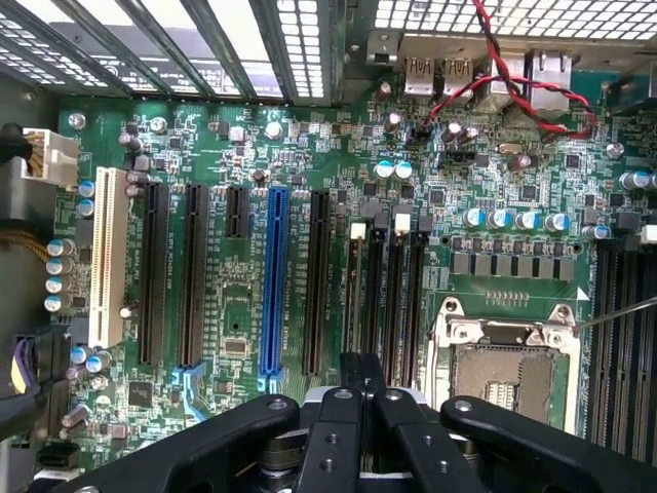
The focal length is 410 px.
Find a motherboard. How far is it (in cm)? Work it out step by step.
Pixel: (244, 245)
Endpoints: (51, 286), (595, 248)
Size in pixels = √((595 - 51)² + (286 - 248)²) = 545 px
Real size ≈ 27.0 cm
Depth = focal length × real size / size in pixels = 410 × 27.0 / 545 = 20.3 cm
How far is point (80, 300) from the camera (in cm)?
20.5
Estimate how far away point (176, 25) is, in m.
0.134
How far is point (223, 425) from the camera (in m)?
0.094
